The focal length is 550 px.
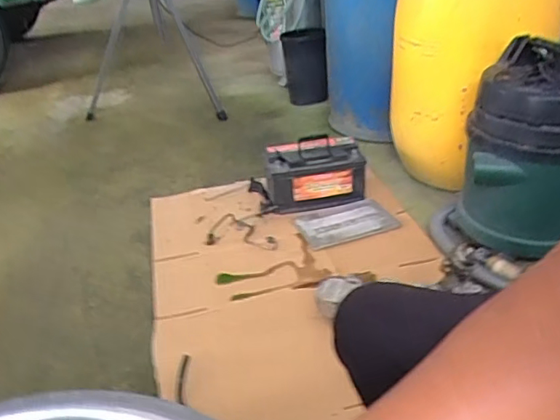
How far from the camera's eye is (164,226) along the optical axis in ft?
5.65

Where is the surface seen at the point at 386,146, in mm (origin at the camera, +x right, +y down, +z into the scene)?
(411, -246, 2125)

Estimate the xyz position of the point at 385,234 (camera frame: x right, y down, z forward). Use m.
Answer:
(0.309, 0.071, 1.609)

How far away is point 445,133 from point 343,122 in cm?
61.0

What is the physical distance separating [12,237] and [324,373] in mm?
1091

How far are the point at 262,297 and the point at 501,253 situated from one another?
0.62 m

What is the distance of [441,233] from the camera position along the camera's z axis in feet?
5.40

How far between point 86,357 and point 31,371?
11.9 cm

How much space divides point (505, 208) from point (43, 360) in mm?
1152

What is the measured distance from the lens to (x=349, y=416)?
1.09 m

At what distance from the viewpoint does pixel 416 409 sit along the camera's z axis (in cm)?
33.1

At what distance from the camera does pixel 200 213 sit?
1.81 m

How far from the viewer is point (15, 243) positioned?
5.472 feet

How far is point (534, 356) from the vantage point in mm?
326

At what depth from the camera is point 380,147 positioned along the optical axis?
2116mm

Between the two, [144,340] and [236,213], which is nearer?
[144,340]

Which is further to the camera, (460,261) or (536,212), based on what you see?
(536,212)

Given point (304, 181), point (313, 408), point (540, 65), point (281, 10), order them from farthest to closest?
point (281, 10) → point (304, 181) → point (540, 65) → point (313, 408)

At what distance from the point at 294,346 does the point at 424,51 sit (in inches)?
35.40

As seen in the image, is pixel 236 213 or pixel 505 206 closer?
pixel 505 206

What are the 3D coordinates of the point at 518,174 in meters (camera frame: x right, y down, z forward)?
(0.564, -0.085, 1.299)

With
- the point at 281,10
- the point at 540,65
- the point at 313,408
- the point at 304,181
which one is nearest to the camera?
the point at 313,408

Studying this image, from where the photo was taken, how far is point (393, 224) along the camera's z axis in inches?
65.24
